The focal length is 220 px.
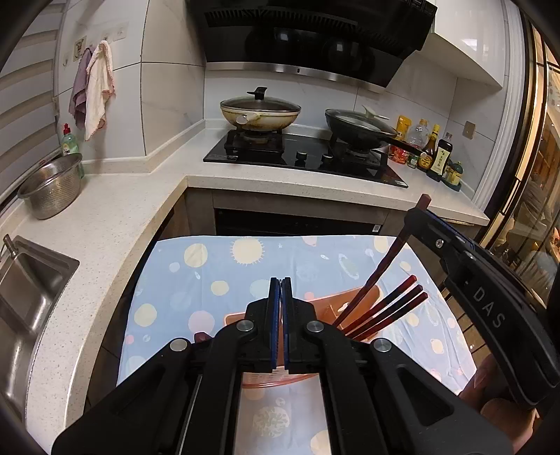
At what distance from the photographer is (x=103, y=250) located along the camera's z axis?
1.057ft

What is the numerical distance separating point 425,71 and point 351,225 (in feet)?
3.49

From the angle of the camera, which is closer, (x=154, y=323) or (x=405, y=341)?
(x=154, y=323)

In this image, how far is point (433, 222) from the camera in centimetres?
11.2

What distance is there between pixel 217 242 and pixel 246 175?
0.833 feet

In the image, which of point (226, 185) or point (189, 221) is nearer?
point (226, 185)

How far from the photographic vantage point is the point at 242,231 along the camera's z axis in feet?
2.46

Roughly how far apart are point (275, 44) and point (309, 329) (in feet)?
3.40

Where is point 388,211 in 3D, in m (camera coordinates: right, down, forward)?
(0.378, -0.054, 0.686)

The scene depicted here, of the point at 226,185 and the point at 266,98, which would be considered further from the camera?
the point at 266,98

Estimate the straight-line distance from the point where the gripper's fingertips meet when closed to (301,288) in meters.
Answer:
0.29

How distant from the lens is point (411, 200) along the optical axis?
2.133ft

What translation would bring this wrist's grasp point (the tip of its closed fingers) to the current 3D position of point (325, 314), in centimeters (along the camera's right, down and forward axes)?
(5.6, 7.3, 11.7)

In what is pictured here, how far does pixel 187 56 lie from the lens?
2.013 ft

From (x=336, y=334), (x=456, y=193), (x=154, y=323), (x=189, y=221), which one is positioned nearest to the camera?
(x=336, y=334)

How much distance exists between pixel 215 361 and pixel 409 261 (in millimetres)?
576

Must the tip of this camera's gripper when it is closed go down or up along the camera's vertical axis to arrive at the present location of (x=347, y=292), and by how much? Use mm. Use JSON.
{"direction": "down", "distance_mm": 43}

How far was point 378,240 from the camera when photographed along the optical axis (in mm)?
530

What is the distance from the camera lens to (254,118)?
66.1cm

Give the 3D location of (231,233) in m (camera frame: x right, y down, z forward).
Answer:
(-0.173, 0.022, 0.754)

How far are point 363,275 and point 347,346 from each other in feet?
1.37

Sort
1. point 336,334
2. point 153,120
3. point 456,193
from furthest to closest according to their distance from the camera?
point 456,193 > point 153,120 > point 336,334

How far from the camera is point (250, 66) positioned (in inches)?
31.77

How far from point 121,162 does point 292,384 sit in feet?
2.50

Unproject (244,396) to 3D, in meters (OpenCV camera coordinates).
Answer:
(-0.052, 0.241, 0.234)

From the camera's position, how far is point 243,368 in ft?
0.22

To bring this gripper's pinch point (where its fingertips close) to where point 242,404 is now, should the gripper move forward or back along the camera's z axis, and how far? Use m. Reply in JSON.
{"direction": "forward", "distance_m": 0.093}
